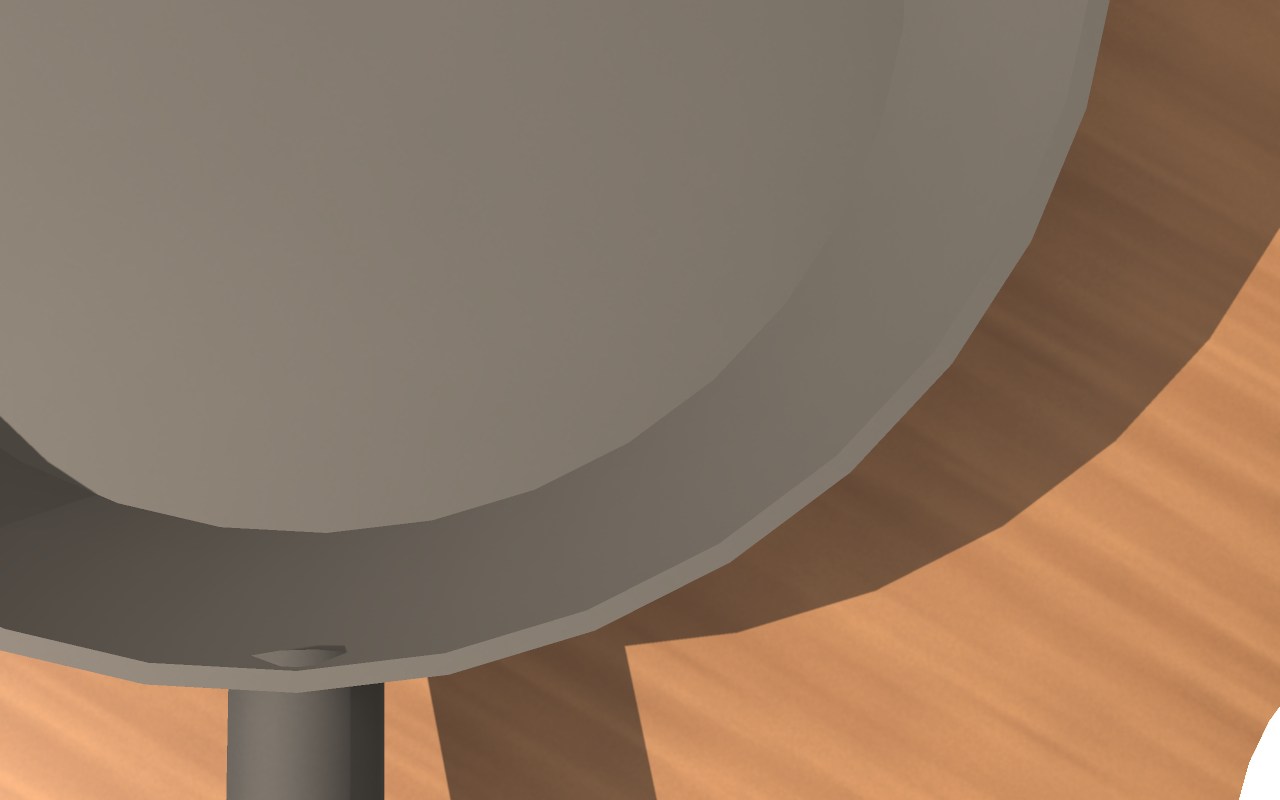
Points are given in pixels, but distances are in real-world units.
Please determine how far apart the point at 235,508 and the point at 897,606 are. Answer: I'd say 102 mm.
From this vantage point, how far off is the point at 235,508? Answer: About 442 mm from the camera.
Measure how far the point at 785,207 and the point at 289,166 are from each other. Answer: Roughly 77 mm in a straight line.
What's the camera's distance to the point at 882,129? Answer: Approximately 451 mm.
camera to the point at 289,166 distance pls Answer: 451 mm, roughly.
The point at 785,207 is how far from the camera? Answer: Close to 450 mm.
Find the distance between the point at 808,239 and the point at 87,167. Answer: 113 mm
